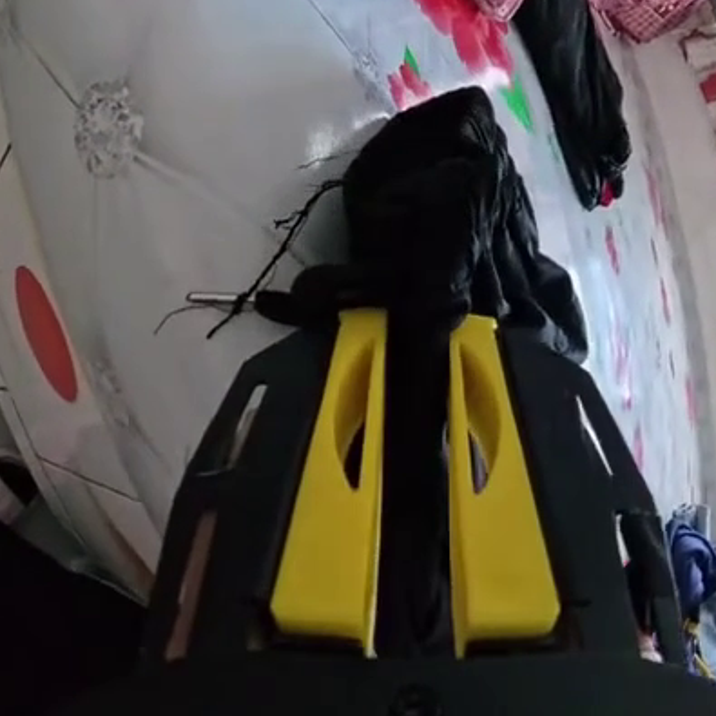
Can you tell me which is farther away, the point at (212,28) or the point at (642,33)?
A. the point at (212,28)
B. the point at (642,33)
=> B.
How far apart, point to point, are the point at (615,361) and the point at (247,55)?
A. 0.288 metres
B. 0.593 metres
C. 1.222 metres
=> B.
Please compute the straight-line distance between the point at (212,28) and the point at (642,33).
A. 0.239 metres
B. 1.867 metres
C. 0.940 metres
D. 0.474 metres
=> B.
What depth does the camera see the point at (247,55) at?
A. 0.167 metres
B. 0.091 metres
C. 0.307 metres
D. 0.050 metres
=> A.
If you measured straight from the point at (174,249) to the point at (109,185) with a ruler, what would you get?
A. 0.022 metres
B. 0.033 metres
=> B.
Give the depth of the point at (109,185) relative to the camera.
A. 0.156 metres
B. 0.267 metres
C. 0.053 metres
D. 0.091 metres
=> A.
